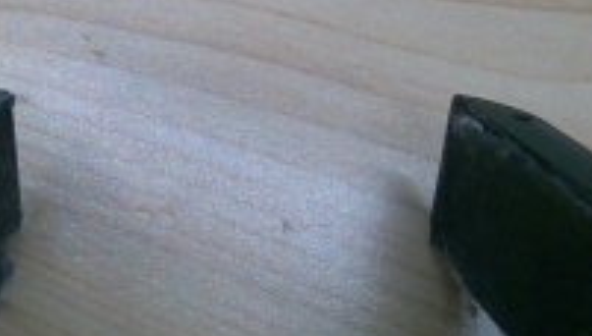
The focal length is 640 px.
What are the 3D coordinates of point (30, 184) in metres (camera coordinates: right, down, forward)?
(-0.044, 0.003, 0.102)

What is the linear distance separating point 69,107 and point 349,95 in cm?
5.0

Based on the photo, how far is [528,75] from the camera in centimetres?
12.7

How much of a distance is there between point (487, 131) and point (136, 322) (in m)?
0.056

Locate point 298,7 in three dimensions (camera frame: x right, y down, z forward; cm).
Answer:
(0.0, -3.1, 12.5)

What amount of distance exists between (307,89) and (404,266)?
0.113 ft

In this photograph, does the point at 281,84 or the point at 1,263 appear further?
the point at 281,84

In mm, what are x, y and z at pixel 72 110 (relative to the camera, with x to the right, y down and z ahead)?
(-40, -10, 108)

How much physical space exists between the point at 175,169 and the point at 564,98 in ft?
0.235

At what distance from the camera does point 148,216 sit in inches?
4.07

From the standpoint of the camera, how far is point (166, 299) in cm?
9.9

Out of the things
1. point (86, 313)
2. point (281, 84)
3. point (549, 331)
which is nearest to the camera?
point (549, 331)

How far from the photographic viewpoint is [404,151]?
0.381ft

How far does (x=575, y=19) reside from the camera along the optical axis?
13.4cm

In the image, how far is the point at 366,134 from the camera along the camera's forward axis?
0.382 ft

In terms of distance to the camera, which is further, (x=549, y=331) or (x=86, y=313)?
(x=86, y=313)

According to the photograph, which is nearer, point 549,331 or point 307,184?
point 549,331

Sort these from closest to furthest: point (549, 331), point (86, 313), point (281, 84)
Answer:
point (549, 331) < point (86, 313) < point (281, 84)

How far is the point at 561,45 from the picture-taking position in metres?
0.131

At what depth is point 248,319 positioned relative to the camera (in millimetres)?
100

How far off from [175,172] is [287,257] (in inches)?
0.91

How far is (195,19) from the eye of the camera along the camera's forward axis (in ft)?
0.395
